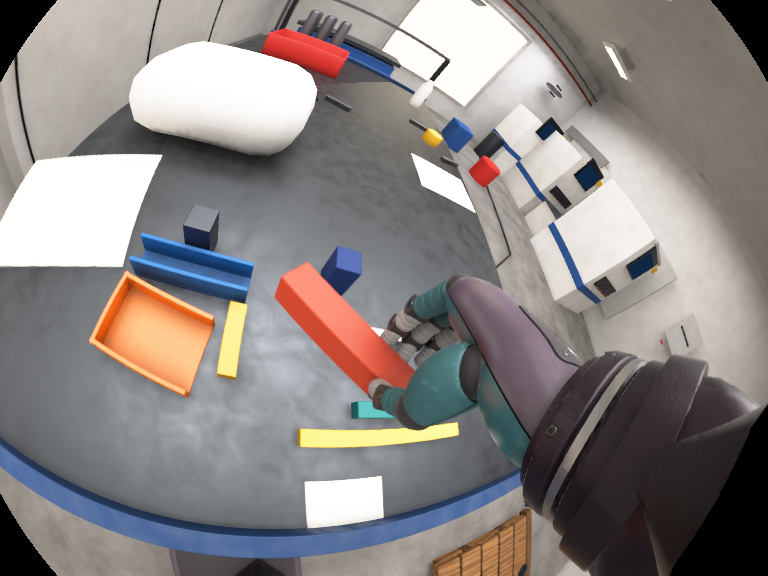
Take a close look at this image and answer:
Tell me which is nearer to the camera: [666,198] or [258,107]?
[258,107]

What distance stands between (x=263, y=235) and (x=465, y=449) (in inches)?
25.39

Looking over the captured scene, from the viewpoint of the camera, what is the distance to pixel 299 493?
0.305 m

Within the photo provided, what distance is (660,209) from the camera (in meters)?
3.061

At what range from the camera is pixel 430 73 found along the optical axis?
4637mm

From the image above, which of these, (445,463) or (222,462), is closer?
(222,462)

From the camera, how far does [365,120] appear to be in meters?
1.021

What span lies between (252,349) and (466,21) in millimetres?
6918

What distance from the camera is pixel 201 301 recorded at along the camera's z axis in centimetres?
36.7

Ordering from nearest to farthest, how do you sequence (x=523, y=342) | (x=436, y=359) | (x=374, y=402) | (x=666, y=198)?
(x=523, y=342) < (x=436, y=359) < (x=374, y=402) < (x=666, y=198)

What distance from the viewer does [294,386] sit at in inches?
15.49

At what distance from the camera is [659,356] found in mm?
2788

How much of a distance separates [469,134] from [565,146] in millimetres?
2243

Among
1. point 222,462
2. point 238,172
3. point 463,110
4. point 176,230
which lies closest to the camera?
point 222,462

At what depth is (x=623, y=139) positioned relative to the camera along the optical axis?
375.7 centimetres

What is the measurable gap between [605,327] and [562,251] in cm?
213.3

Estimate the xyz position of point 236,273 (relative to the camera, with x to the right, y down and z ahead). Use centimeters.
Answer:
(-25.9, -2.5, 41.1)

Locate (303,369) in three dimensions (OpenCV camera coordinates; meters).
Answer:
(-0.136, 0.138, 0.416)

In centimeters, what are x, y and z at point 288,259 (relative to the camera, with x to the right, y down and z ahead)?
(-19.1, -5.7, 50.0)

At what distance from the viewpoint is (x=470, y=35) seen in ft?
12.074

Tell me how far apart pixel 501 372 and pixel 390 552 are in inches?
64.57

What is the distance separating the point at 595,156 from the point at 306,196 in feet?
23.832

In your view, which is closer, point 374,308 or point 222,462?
point 222,462
